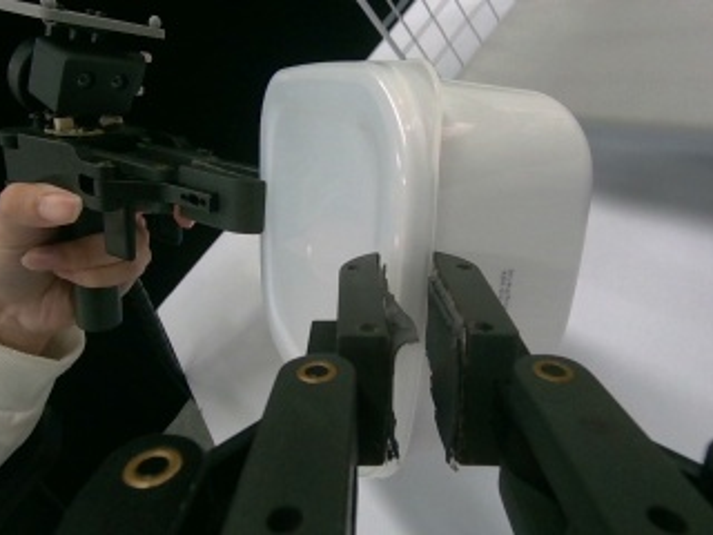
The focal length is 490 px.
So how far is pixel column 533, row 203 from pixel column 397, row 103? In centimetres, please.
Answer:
roughly 5.2 centimetres
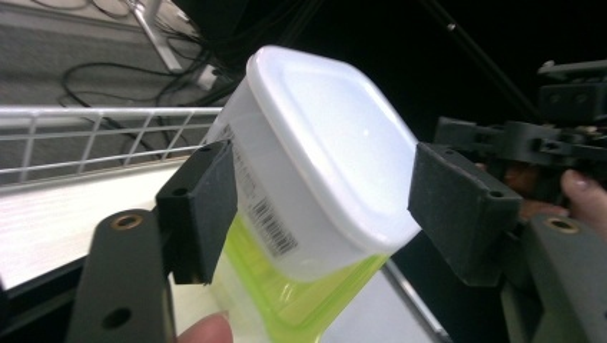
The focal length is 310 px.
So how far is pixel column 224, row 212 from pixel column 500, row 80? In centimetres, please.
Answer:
roughly 120.3 centimetres
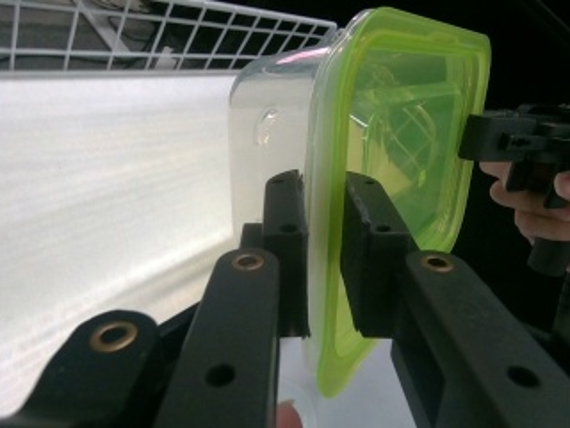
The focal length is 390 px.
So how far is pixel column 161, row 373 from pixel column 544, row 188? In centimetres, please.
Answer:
roughly 25.3 centimetres
